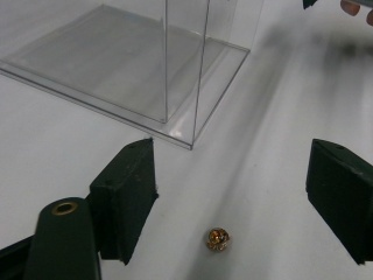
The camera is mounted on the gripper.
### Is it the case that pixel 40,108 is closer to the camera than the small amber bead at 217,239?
no

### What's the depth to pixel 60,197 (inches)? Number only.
6.3

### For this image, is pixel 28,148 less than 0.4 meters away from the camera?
yes

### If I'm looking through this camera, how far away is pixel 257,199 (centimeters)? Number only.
16.3

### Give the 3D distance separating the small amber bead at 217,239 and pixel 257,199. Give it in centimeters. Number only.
4.1

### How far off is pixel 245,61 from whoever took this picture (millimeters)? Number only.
265

